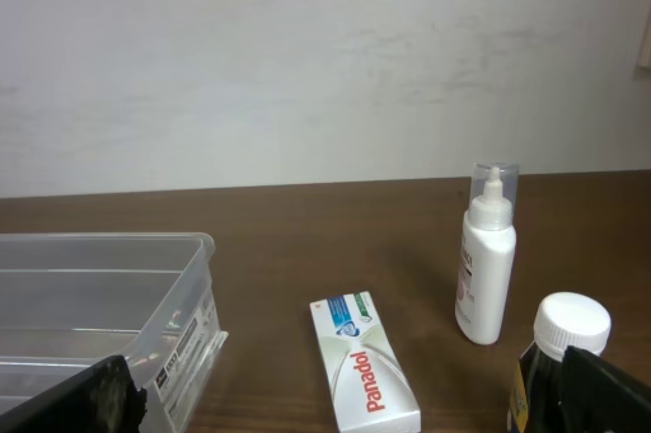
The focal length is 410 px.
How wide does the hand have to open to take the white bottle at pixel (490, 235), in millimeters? ~34 mm
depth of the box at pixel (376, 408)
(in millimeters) ~256 mm
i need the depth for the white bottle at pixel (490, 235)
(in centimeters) ~28.1 cm
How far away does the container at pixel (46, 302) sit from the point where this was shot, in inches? ~14.2 in
